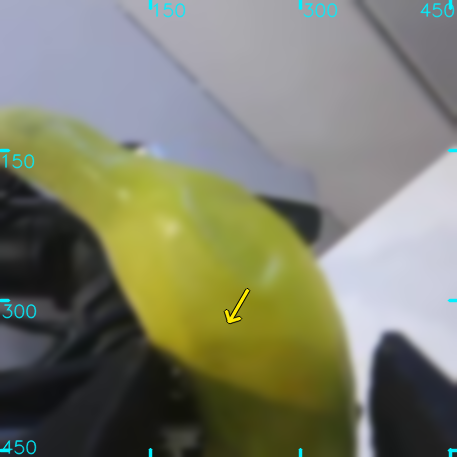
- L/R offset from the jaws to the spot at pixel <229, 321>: left: 0.6 cm
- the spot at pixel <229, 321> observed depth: 10.4 cm
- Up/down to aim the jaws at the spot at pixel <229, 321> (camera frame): up
